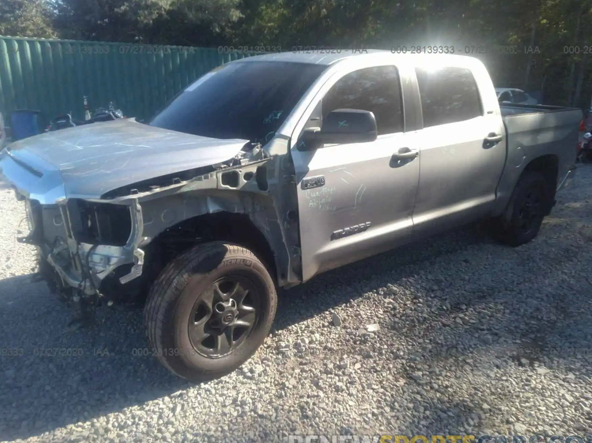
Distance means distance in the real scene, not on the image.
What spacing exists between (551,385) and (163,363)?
93.4 inches

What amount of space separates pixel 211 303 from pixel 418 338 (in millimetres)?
1561

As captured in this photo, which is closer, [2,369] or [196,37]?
[2,369]

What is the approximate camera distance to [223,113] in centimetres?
375

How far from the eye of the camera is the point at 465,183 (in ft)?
14.8

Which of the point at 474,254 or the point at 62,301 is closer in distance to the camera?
the point at 62,301

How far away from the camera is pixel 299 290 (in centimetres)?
447

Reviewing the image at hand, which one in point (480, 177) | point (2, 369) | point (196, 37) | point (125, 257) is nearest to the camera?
point (125, 257)

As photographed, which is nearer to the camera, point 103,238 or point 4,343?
point 103,238

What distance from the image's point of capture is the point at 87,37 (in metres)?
21.5

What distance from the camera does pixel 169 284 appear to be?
9.39ft

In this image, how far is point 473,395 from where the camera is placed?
121 inches

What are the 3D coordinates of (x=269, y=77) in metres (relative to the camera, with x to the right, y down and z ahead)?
(-0.20, -1.08, 3.85)

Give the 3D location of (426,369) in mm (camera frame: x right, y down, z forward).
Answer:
(849, 964, 3315)

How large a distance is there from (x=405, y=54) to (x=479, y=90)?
944 mm

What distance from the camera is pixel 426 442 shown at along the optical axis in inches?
106

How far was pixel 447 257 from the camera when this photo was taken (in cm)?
520

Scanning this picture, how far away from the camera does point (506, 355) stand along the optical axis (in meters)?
3.49

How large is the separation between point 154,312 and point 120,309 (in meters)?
0.36

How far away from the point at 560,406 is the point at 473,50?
15.5 m

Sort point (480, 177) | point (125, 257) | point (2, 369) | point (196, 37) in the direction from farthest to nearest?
point (196, 37) > point (480, 177) > point (2, 369) > point (125, 257)

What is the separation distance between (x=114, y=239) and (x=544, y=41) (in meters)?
17.2

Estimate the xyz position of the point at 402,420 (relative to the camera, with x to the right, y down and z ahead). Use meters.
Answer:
(0.60, 1.11, 2.86)
